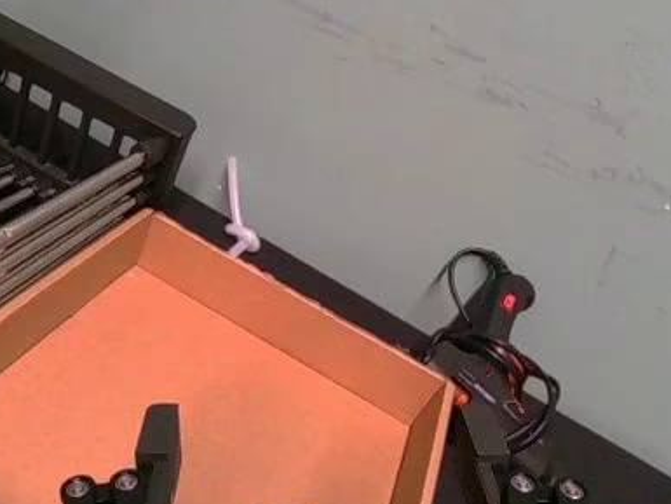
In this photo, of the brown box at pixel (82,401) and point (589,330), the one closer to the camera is the brown box at pixel (82,401).
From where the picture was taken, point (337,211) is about 0.48m away.
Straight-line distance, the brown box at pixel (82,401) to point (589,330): 0.32m.
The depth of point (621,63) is 0.40m.
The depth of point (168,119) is 0.39m.
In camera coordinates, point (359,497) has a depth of 0.35m.
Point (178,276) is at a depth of 0.41m.
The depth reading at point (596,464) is 0.46m.
